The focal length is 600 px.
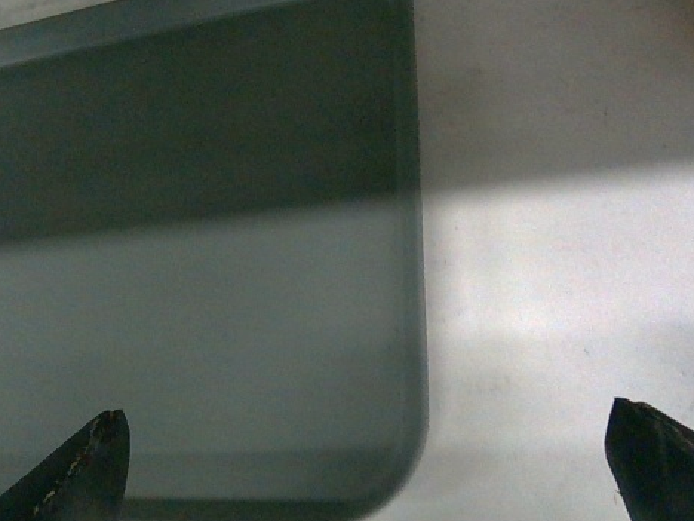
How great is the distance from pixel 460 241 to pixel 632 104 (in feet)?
0.27

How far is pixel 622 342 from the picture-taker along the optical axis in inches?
7.24

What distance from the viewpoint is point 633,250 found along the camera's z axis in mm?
197

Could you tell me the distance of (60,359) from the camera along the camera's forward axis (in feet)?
0.74

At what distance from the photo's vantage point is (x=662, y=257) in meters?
0.19

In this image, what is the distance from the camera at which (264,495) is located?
0.18 metres

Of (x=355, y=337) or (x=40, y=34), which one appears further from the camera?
(x=40, y=34)

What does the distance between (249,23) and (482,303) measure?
188 millimetres

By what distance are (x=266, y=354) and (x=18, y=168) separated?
18.2cm

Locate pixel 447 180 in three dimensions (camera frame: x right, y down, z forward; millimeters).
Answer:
(37, -30, 226)

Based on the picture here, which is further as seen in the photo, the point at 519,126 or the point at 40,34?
the point at 40,34

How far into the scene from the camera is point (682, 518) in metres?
0.09

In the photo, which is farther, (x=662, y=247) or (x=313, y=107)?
(x=313, y=107)

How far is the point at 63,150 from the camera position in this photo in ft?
0.95

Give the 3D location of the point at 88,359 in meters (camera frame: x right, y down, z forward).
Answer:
(-0.100, 0.039, 0.223)

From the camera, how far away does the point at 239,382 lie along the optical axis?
202mm

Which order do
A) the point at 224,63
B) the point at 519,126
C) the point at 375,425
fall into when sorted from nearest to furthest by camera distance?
the point at 375,425, the point at 519,126, the point at 224,63

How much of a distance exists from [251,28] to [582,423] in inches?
9.09

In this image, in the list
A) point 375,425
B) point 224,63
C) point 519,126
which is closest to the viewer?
point 375,425

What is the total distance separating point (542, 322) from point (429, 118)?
3.80 inches

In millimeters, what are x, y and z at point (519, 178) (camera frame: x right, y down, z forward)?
(62, -29, 220)

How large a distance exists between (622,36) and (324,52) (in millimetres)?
121

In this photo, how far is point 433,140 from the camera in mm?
237
